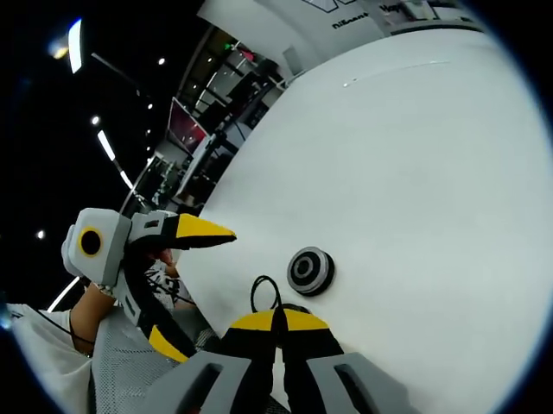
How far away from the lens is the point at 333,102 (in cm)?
33.4

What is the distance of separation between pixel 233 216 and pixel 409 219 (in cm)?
31.6

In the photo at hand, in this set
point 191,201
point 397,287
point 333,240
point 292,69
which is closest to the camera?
point 397,287

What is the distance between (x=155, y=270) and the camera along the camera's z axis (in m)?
0.643

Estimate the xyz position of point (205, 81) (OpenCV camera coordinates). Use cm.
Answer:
(-150.7, -284.9, 271.2)

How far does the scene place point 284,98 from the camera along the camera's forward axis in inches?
27.85

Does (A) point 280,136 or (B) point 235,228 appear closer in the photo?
(B) point 235,228

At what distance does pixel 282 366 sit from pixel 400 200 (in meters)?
0.185

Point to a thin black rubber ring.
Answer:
[256,291]

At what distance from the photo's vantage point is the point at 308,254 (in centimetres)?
15.9

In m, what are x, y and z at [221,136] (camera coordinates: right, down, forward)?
(-0.241, -0.353, 0.685)

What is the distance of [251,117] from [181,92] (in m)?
2.613

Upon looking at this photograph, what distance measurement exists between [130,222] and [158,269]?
2.225 ft

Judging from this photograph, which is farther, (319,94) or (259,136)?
(259,136)

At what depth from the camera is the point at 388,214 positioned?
0.141m

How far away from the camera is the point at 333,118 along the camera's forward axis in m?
0.294

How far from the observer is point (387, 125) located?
188 millimetres

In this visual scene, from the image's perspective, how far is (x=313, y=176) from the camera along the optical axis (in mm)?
246
